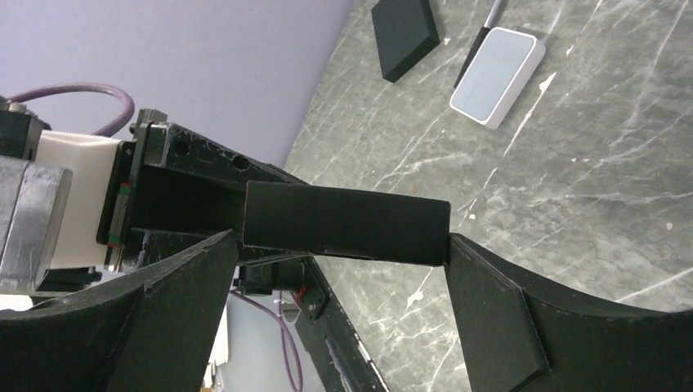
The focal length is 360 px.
<question>What's your best estimate of how long the box is in centimeters? Answer in JSON.</question>
<answer>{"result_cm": 8.0}</answer>
<question>please estimate depth for the box
[centimeters] Answer in JSON.</question>
<answer>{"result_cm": 13.8}</answer>
<question>Tell me how wide the box is. [centimeters] Answer in JSON.</question>
<answer>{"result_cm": 2.6}</answer>
